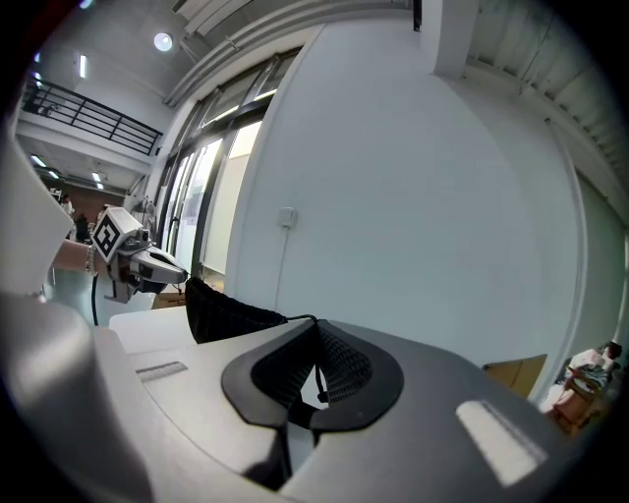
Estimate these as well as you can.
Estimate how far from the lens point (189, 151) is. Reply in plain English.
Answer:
Point (189, 151) sits 1950 millimetres from the camera.
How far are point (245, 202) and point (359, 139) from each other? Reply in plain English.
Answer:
Point (359, 139) lies at a distance from point (245, 202) of about 723 millimetres.
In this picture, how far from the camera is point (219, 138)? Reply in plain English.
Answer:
Point (219, 138) is at a depth of 1608 millimetres.
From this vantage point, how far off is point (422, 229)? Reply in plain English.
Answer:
Seen from the camera, point (422, 229) lies at a depth of 519 millimetres.
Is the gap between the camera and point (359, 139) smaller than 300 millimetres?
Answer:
no
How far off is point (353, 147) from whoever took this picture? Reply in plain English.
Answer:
The distance between the lens and point (353, 147) is 638 millimetres.
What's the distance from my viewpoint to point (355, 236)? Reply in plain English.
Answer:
The camera depth at point (355, 236) is 609 millimetres.
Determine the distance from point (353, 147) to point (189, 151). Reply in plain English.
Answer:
A straight line from point (353, 147) to point (189, 151) would be 3087 millimetres long.
